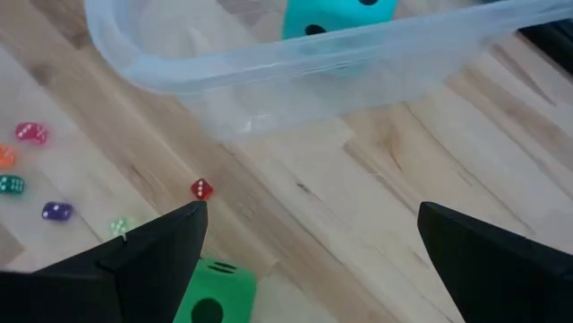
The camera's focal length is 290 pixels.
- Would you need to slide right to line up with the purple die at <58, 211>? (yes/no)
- no
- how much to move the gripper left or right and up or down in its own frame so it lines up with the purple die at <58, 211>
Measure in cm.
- left: 18.5 cm and down: 5.6 cm
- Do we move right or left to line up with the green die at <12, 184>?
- left
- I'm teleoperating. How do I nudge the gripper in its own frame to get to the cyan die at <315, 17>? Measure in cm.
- right: 1.0 cm, up: 8.1 cm and forward: 14.3 cm
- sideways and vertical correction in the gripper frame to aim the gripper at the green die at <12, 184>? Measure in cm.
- left: 22.3 cm and down: 3.8 cm
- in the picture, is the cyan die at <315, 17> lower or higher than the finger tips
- higher
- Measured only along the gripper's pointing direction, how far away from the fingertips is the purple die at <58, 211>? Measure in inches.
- 3.8 in
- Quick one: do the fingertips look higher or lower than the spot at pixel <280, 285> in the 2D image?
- higher
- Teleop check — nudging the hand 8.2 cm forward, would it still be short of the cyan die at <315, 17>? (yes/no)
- yes
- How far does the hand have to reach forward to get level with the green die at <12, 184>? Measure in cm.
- 10.7 cm
